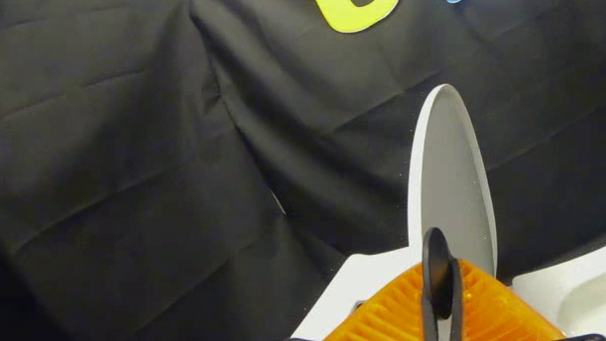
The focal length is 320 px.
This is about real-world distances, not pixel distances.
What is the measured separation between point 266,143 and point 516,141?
2.759ft

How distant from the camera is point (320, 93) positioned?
3.398 ft

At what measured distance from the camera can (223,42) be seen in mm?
1118

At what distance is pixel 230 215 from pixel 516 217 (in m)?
0.962

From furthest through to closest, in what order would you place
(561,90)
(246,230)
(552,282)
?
(246,230) → (561,90) → (552,282)

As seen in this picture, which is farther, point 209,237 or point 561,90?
point 209,237

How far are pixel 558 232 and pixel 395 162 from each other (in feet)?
2.183

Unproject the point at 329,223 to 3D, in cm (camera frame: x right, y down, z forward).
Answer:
(8.7, 21.7, 116.7)

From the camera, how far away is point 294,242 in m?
1.175

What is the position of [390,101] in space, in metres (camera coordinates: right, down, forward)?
(0.263, -0.244, 0.955)

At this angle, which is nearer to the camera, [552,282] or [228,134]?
[552,282]

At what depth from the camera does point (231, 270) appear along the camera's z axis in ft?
3.325

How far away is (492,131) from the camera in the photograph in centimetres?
85.3

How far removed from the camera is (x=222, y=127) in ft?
3.888

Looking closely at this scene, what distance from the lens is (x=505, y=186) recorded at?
89.2 centimetres

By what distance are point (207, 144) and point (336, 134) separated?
0.462 m

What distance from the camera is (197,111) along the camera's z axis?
1.144 meters

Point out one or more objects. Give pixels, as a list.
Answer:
- toilet lid [448,179]
